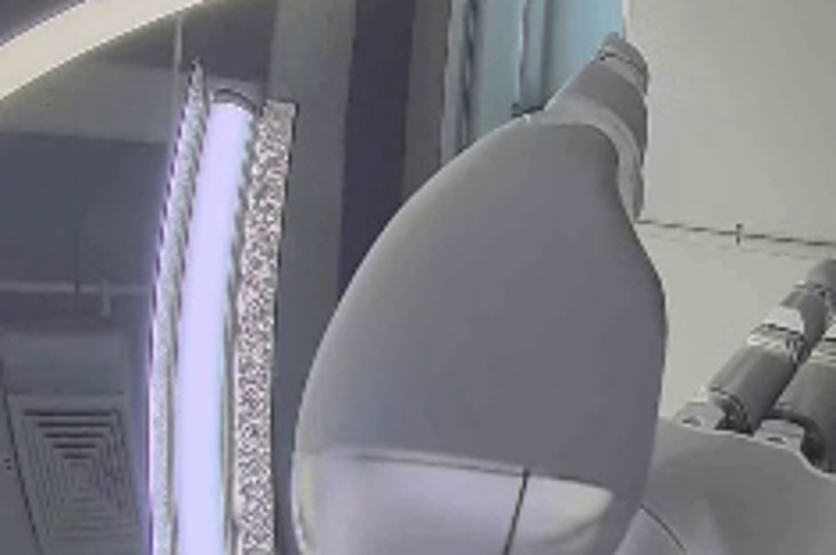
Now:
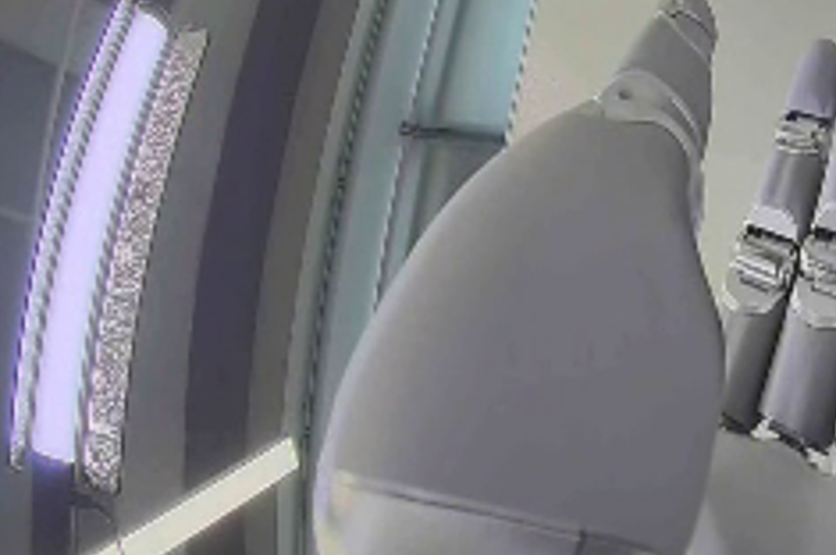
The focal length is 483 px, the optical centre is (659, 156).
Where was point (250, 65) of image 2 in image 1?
[354, 92]
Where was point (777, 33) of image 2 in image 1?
out of view
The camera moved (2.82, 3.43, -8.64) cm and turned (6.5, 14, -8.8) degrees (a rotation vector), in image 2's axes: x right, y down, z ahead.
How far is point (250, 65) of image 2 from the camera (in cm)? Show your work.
In image 1: (354, 92)
Lens distortion: too large to triangulate
Depth ≈ 140.7 cm
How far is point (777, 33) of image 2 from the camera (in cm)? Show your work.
In image 1: out of view, so can't triangulate
Depth ≈ 96.5 cm
